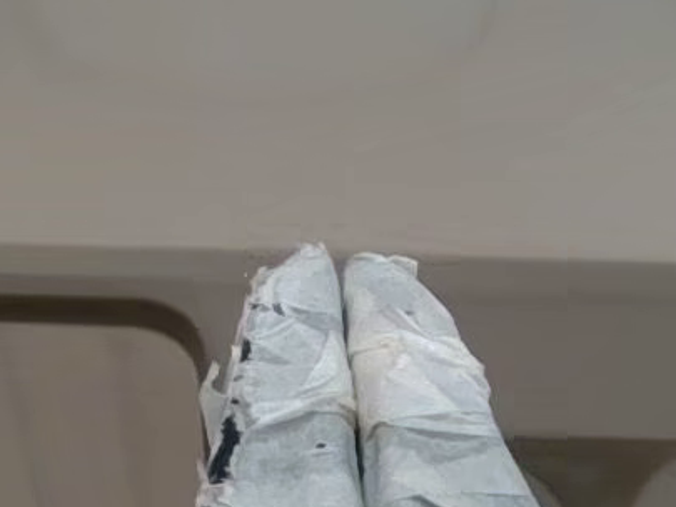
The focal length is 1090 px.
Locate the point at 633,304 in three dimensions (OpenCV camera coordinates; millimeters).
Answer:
(104, 19, 399)

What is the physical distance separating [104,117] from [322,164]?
0.092 metres

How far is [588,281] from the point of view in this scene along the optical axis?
15.45 inches

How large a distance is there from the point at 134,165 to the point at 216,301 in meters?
0.064

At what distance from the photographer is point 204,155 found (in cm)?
42.3

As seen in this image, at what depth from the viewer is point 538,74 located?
476 millimetres

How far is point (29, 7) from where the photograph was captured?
1.659 feet

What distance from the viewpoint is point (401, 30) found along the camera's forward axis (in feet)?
1.638

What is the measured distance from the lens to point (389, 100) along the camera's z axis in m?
0.457

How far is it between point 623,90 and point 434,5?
0.099 meters

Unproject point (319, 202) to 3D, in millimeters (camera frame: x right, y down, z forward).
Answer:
(-7, -18, 404)

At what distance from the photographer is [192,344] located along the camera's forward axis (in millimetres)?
404

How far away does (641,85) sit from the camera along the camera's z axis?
18.56 inches

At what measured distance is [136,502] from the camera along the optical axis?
459 mm

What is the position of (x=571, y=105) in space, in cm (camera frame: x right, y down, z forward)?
(9.3, -5.9, 45.7)
